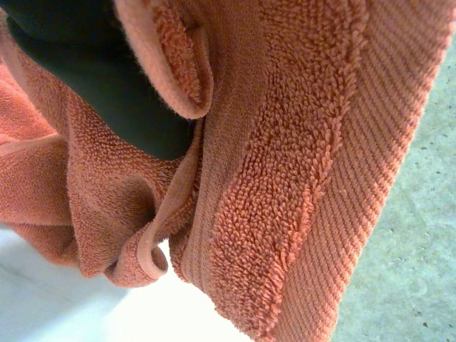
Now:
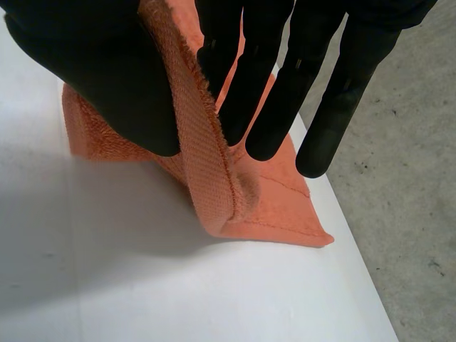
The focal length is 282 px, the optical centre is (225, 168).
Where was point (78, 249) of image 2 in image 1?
out of view
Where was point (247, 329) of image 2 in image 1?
out of view
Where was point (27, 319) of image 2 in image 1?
out of view
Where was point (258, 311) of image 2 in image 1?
out of view
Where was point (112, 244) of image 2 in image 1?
out of view
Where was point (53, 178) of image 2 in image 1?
out of view
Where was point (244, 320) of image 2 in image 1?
out of view
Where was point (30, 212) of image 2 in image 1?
out of view
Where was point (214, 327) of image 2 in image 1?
out of view
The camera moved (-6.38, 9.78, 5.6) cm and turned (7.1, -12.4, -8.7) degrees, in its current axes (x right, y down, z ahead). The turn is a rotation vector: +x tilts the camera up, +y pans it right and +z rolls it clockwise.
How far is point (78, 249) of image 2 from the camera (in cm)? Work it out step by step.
Same point in image 1: out of view, so can't triangulate
Depth ≈ 12.9 cm
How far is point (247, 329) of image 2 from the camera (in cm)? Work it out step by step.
Same point in image 1: out of view, so can't triangulate
Depth ≈ 18.8 cm
